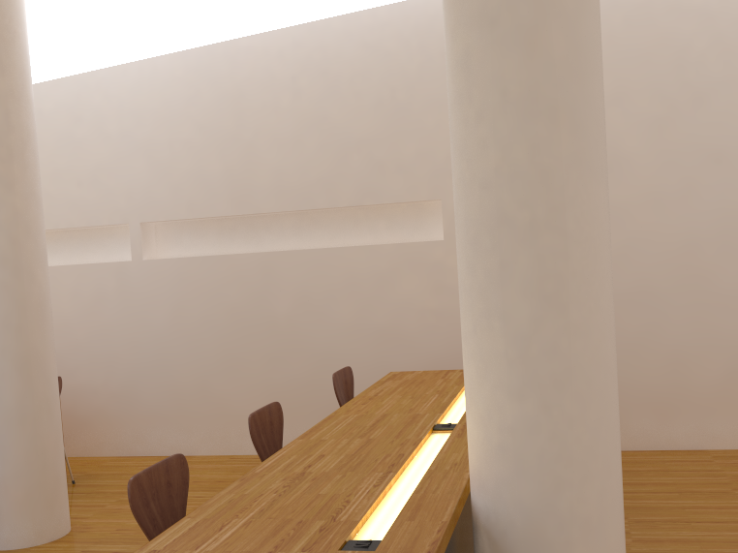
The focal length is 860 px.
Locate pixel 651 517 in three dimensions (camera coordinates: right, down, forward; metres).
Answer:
(1.33, 1.13, 3.98)

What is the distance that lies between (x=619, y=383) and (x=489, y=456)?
3232mm

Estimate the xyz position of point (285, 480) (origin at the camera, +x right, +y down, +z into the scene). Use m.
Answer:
(-0.27, 0.65, 2.74)

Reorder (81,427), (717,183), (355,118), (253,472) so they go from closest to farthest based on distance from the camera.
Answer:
(253,472) → (717,183) → (355,118) → (81,427)

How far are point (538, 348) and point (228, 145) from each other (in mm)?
4012

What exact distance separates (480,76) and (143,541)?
9.71ft

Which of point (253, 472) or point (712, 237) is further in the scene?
point (712, 237)

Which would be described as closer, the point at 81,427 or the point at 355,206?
the point at 355,206

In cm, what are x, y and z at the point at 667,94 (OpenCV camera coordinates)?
(179, -109, 516)

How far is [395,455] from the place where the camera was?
298 cm

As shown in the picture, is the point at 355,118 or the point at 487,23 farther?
the point at 355,118

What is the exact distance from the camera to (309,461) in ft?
9.78

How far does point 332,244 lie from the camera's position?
5.91 metres

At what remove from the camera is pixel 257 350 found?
5.84 m

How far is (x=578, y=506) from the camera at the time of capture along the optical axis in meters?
2.22

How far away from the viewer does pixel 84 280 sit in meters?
6.12

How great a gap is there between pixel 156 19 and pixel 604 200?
4.57 meters

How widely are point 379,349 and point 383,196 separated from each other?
1.00 meters

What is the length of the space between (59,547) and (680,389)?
3.62 metres

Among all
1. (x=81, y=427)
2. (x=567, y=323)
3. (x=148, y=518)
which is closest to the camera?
(x=567, y=323)

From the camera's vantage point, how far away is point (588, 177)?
2.24 meters

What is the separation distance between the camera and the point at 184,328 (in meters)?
5.95

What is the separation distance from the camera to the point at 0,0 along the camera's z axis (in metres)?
4.16
